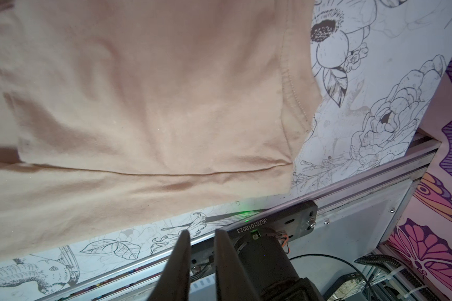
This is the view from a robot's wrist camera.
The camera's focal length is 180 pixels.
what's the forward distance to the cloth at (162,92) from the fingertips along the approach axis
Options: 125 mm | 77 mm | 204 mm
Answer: 77 mm
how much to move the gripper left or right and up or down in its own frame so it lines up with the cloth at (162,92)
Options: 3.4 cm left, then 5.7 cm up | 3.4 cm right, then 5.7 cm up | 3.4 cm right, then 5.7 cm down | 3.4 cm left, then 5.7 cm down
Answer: 3.4 cm left, then 5.7 cm up
